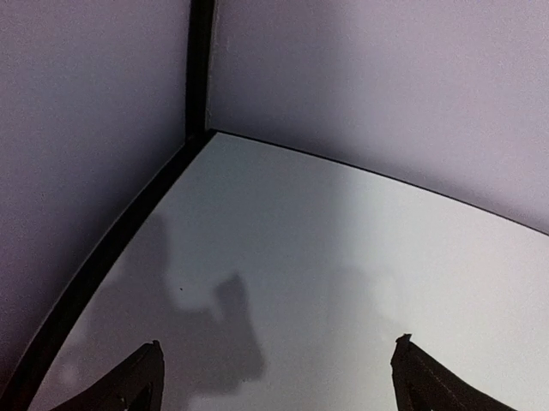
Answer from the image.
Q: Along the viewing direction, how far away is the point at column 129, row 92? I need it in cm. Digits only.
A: 34
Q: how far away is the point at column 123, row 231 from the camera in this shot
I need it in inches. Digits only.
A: 12
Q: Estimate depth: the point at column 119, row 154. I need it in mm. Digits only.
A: 354
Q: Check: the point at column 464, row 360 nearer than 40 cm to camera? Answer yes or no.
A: Yes
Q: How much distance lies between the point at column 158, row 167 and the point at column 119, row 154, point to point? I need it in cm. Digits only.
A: 12
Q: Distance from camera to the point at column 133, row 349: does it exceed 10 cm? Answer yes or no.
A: Yes
